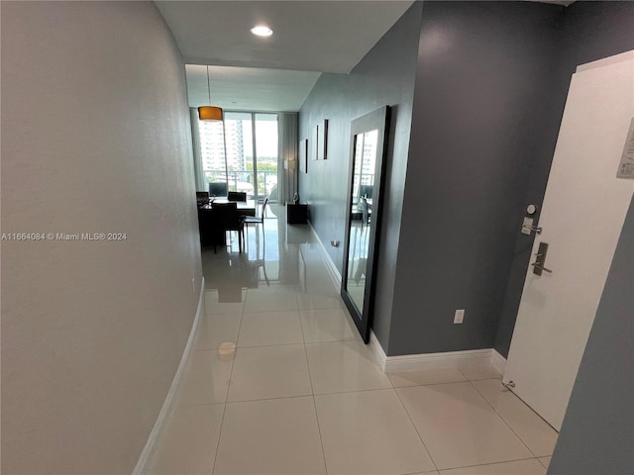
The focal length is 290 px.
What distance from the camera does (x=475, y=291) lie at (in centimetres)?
211

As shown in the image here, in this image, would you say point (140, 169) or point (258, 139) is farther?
point (258, 139)

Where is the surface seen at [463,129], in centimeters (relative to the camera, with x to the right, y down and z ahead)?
(90, -67, 178)

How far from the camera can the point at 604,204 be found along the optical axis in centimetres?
146

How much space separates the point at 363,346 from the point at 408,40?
229 cm

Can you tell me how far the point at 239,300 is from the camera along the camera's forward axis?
3.24m

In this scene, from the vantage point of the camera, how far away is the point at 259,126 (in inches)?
350

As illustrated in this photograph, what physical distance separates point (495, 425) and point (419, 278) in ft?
3.23

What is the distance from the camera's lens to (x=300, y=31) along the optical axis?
2070mm

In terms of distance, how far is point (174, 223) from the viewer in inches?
84.7

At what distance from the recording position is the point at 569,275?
165cm

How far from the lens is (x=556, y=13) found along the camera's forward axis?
1.70 metres

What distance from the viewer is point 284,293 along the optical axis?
3.42 meters

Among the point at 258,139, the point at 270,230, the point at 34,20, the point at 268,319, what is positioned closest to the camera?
the point at 34,20

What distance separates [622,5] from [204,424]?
3.12m

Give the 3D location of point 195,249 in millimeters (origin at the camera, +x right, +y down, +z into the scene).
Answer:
(-1289, 132, 3055)

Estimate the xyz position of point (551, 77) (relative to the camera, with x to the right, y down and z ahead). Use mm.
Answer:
(1441, -984, 1770)

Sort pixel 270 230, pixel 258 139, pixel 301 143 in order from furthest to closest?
pixel 258 139, pixel 301 143, pixel 270 230

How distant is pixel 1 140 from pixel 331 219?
368 centimetres

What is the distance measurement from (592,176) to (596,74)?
0.51m

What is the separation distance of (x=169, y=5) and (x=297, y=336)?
2.57 metres

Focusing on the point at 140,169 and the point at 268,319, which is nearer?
the point at 140,169
